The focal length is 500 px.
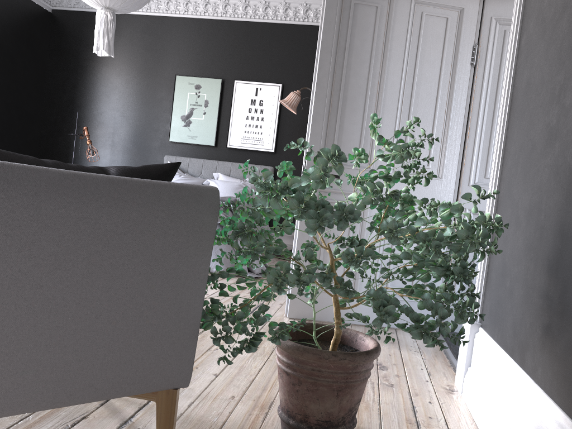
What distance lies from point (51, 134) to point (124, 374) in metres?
8.24

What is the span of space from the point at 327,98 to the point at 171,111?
526cm

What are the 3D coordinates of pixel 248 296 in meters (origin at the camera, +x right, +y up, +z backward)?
(-0.30, -0.58, -3.94)

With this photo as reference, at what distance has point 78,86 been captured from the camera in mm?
8257

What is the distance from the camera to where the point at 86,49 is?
8217mm

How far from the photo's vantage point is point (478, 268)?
2.30m

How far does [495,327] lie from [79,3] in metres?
8.51

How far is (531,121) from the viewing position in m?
1.89

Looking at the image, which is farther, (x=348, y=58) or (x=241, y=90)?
(x=241, y=90)

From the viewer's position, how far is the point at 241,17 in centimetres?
775

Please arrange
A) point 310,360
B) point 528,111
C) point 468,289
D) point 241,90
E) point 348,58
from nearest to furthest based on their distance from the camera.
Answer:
point 468,289
point 310,360
point 528,111
point 348,58
point 241,90

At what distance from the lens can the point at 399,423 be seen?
74.2 inches

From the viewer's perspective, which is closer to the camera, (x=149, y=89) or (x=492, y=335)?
(x=492, y=335)

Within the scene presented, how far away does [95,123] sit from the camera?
27.0ft

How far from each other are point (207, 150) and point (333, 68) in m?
4.88

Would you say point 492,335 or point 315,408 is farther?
point 492,335

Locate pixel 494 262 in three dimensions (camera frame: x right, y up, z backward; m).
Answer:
(0.91, -0.17, -2.16)

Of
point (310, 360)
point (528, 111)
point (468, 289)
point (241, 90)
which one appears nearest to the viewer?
point (468, 289)

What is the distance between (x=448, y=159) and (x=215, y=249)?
8.04ft

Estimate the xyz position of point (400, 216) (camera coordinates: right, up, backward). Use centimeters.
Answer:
(33, 2, -142)

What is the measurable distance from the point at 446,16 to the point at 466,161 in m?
0.99

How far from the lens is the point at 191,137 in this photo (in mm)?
7909

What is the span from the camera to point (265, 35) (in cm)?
772
